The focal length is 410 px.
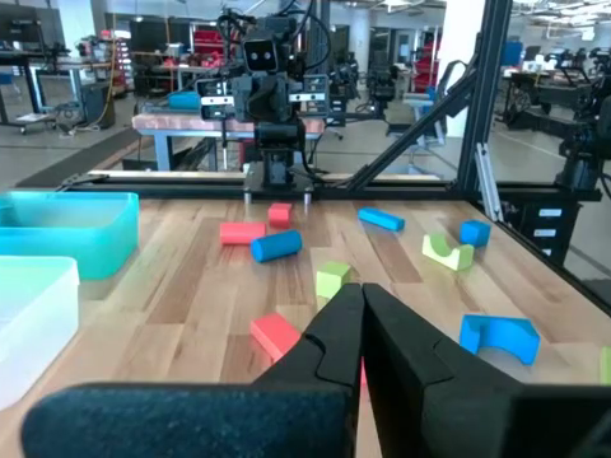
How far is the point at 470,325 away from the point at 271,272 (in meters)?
0.238

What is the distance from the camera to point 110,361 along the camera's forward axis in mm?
355

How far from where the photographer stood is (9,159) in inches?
135.69

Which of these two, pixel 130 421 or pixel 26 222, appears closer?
pixel 130 421

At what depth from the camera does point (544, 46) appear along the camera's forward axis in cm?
370.0

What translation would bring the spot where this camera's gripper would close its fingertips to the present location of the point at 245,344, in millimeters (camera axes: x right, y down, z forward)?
(-71, 85, 269)

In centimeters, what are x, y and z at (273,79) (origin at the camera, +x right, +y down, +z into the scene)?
(-4.1, -19.4, 53.8)

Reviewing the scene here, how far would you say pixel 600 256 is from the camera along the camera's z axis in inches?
89.17

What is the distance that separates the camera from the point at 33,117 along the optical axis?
4.140 m

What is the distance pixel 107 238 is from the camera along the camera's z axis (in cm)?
46.6

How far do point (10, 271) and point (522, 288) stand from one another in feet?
1.749

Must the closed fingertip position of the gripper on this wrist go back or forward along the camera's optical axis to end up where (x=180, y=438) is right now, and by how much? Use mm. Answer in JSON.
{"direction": "back", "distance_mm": 72}

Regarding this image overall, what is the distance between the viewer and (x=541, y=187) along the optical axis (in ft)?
2.576

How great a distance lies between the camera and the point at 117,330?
1.292ft

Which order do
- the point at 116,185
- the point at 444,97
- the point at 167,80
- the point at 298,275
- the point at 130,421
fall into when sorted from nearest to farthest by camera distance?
the point at 130,421, the point at 298,275, the point at 444,97, the point at 116,185, the point at 167,80

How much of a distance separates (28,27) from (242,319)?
4660mm

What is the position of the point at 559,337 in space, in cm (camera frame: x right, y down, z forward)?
(24.9, 10.7, 38.6)

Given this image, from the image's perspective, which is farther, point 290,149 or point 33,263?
point 290,149

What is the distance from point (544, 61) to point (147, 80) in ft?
12.095

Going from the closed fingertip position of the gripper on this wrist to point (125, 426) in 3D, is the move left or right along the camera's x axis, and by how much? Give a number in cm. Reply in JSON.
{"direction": "left", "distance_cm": 3.2}

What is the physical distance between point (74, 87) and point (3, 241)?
4.257 meters

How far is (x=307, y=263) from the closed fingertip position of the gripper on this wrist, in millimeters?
417

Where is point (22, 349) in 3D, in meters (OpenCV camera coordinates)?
(-0.206, 0.088, 0.310)

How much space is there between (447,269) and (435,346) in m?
0.473

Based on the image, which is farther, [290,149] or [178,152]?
[178,152]

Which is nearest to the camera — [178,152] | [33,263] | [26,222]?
[33,263]

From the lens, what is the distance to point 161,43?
154.03 inches
